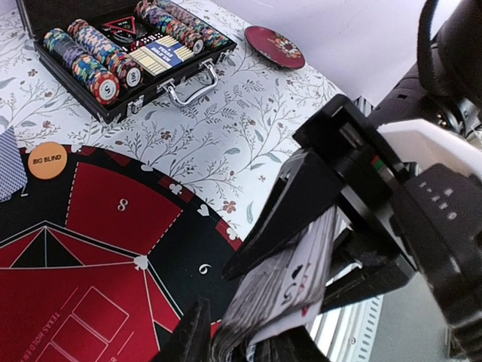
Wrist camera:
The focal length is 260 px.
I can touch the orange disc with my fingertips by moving 214 mm to the left, 5 mm up and 155 mm forward.
